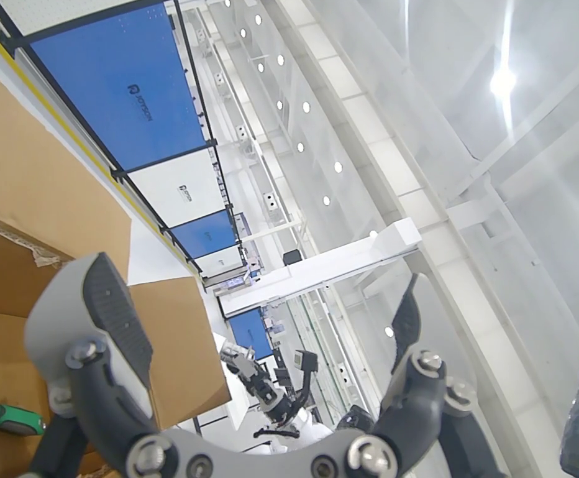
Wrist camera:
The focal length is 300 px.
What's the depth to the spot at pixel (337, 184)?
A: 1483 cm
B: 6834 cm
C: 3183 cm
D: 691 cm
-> D
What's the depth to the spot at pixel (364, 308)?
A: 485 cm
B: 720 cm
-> B
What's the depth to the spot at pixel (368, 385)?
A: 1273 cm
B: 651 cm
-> B
